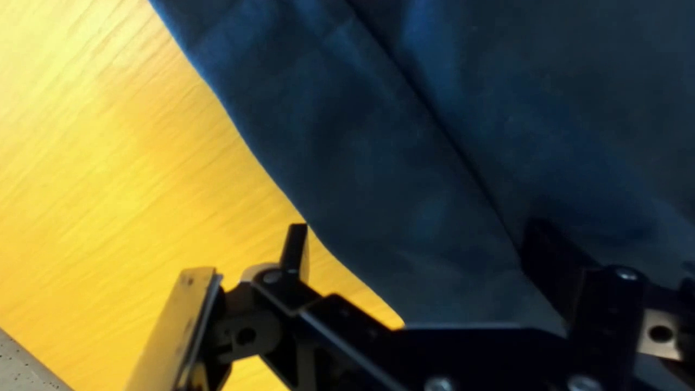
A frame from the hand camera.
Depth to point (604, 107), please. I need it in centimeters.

Roughly 13.2 cm.

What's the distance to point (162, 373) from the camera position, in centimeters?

8.0 cm, roughly.

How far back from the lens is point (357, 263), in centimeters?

Close to 17.1 cm.

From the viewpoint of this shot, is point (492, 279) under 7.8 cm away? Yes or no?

no

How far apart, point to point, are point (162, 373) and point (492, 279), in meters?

About 0.128 m.

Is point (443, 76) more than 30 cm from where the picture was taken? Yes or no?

no

